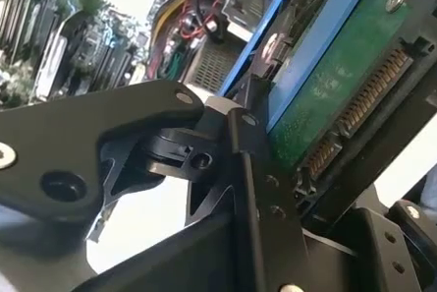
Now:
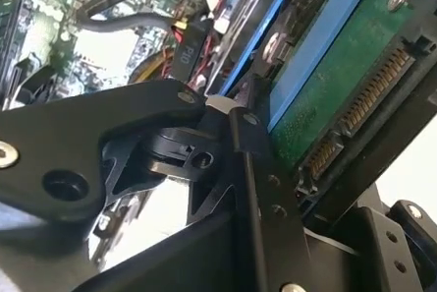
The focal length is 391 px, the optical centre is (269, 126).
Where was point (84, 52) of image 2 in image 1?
[113, 1]
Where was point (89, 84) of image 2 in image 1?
[116, 31]
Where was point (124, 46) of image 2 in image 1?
out of view
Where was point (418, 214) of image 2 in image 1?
on the gripper
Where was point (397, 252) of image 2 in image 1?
on the gripper
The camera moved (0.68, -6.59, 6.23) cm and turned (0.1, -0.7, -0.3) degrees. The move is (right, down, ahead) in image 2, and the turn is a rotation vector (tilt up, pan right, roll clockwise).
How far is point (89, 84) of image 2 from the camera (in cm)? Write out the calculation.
In image 1: (116, 31)
Lens distortion: small
Corrected for the turn = (116, 31) rotated by (-0.1, 0.7, 0.3) degrees = (122, 31)
Disparity in y = 31 − 84 = -53 px
Pixels from centre = 31 − 126 = -95 px
Depth = (focal length × move down − pixels from centre × move ahead) ÷ disparity = (391 × (-6.59) − (-95) × 6.23) ÷ (-53) = (-2576.69 − (-591.85)) ÷ (-53) = -1984.84 ÷ (-53) = 37.4 cm
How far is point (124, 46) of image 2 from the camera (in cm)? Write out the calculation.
In image 1: out of view, so can't triangulate
Depth ≈ 34.6 cm
